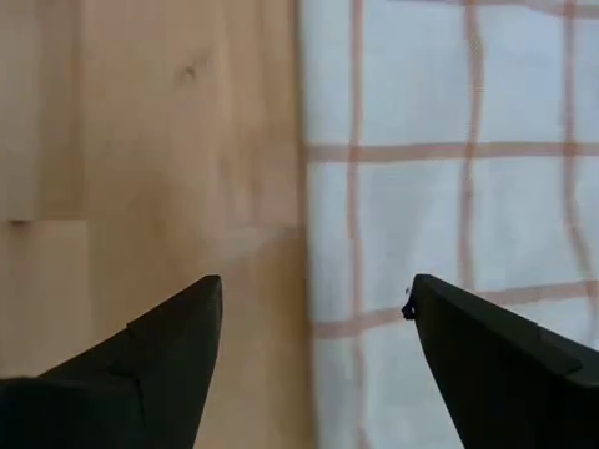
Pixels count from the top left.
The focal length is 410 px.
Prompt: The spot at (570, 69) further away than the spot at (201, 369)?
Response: yes

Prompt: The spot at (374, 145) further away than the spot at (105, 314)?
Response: yes

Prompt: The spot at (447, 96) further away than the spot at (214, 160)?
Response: yes

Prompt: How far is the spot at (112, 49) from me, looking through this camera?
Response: 130 millimeters.

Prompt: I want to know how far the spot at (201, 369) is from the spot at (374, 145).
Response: Roughly 112 millimeters in a straight line.

